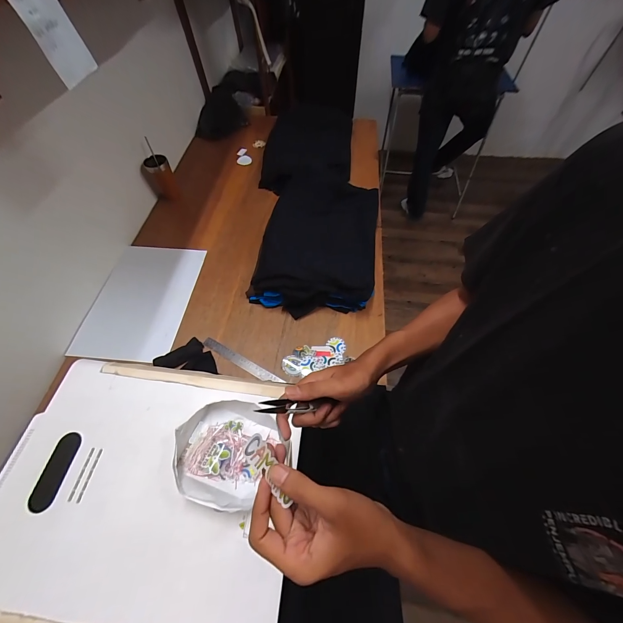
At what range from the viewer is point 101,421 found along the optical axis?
1.731 feet

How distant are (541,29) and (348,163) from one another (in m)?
1.846

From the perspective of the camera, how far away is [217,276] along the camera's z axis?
0.908 m

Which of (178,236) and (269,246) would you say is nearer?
(269,246)

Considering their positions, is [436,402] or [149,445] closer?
[436,402]

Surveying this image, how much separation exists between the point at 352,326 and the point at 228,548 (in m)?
0.571

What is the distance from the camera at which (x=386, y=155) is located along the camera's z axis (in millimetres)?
2344

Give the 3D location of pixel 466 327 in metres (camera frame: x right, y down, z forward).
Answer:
(0.198, 0.021, 0.351)

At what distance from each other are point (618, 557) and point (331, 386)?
9.61 inches

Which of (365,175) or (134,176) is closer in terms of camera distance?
(134,176)

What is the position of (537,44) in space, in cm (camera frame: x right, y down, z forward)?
(150.7, -177.9, 183.7)

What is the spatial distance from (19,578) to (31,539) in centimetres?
4.6

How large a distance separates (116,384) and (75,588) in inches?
12.09

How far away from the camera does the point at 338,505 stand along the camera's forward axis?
23.4 centimetres

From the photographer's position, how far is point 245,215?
1.055 m

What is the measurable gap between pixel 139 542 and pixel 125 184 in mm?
1082

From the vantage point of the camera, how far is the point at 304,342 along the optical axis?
2.676ft

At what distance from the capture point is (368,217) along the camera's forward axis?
101.6cm

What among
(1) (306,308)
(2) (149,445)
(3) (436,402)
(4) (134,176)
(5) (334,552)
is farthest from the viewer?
(4) (134,176)

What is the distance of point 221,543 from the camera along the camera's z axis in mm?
443

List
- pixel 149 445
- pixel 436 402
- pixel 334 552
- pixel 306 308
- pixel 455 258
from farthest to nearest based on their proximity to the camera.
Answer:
1. pixel 455 258
2. pixel 306 308
3. pixel 149 445
4. pixel 436 402
5. pixel 334 552

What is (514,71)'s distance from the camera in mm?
1945

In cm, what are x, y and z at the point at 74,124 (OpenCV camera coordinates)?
(-69.2, -54.6, 80.6)
